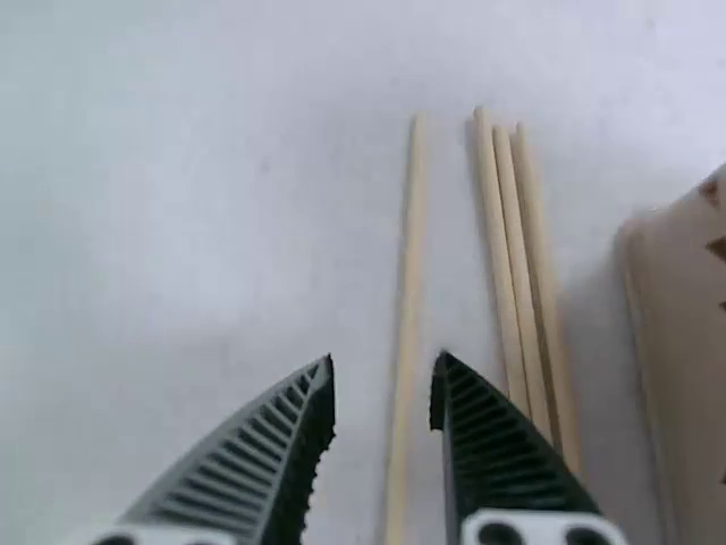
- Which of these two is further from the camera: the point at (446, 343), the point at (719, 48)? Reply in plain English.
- As for the point at (446, 343) and the point at (719, 48), the farther away is the point at (719, 48).
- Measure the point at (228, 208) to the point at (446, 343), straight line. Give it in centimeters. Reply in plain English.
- The distance separating the point at (228, 208) and the point at (446, 343) is roughly 9.6cm.
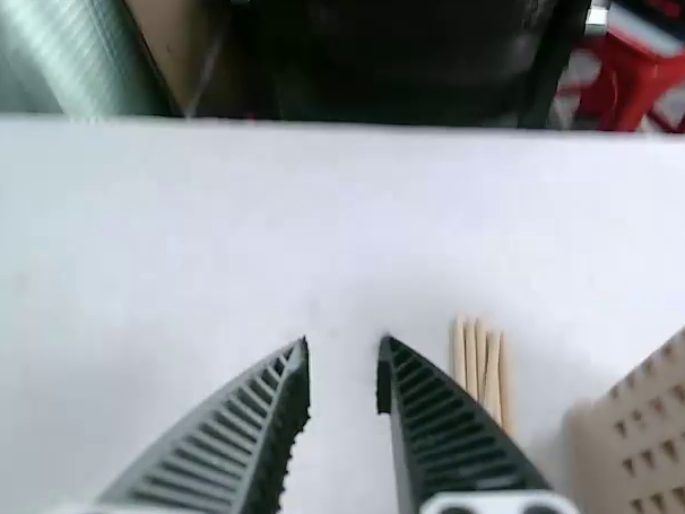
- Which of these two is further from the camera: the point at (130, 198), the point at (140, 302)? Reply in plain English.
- As for the point at (130, 198) and the point at (140, 302), the farther away is the point at (130, 198).
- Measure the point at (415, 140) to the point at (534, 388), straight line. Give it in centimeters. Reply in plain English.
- The distance separating the point at (415, 140) and the point at (534, 388) is roughly 21.5cm.
